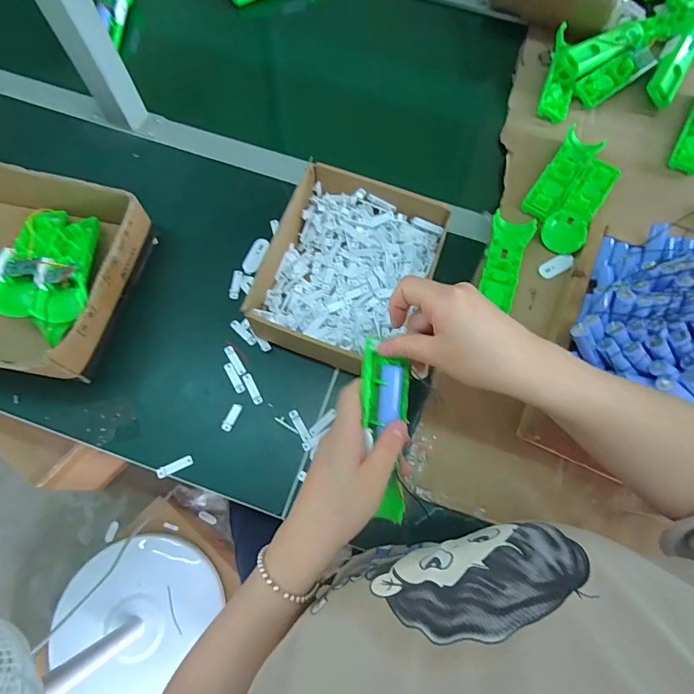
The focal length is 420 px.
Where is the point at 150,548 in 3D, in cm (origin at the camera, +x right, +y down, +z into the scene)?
(-45.7, 46.9, 98.9)

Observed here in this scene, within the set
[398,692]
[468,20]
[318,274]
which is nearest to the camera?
[398,692]

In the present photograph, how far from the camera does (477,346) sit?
1.020 ft

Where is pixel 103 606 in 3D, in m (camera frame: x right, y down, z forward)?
(-0.531, 0.567, 0.925)

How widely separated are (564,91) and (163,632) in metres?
1.264

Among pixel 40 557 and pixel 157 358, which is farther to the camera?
pixel 40 557

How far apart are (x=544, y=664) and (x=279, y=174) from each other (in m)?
0.561

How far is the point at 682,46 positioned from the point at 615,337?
1.693ft

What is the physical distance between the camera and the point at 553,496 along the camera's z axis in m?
0.444

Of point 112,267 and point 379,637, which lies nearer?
point 379,637

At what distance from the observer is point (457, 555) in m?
0.303

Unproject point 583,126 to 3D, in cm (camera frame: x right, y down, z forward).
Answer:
(35.0, -32.7, 62.9)

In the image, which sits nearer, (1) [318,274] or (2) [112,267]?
(2) [112,267]

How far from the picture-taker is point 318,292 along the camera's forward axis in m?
0.510

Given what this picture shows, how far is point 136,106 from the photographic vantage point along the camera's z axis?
0.571m

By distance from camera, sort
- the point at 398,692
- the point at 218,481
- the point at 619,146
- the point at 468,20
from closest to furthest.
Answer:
the point at 398,692 → the point at 218,481 → the point at 619,146 → the point at 468,20

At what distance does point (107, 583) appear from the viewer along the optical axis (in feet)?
3.099

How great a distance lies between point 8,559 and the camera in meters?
1.084

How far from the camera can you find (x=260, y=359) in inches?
19.47

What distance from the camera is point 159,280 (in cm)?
52.0

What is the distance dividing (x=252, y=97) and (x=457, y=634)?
40.77 inches

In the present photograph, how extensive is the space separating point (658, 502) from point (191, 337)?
0.479 meters

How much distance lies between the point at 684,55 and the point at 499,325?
64.9cm
